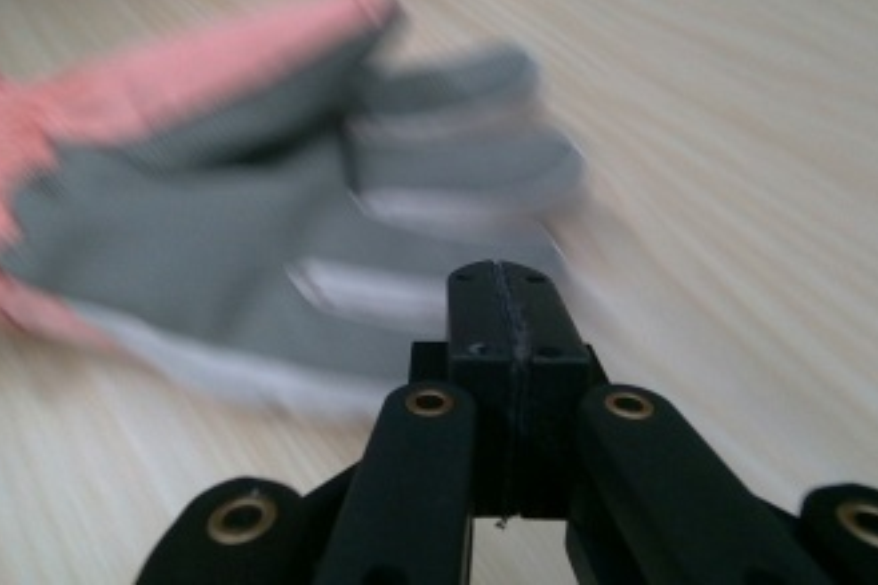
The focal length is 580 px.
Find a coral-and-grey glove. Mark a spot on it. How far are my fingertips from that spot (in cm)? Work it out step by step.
Where the fingertips would meet: pixel (482, 298), depth ~ 11.2 cm
Coral-and-grey glove: pixel (206, 204), depth ~ 14.8 cm
Ahead = object depth - fingertip depth = 14.8 - 11.2 = 3.6 cm
Right of the fingertips ~ -6.7 cm
Down from the fingertips ~ -2.2 cm
Total distance = sqrt(ahead**2 + right**2 + down**2) = sqrt(3.6**2 + (-6.7)**2 + (-2.2)**2) = 7.9 cm
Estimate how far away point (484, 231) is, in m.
0.157
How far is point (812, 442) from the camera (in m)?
0.148
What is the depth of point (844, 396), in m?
0.154
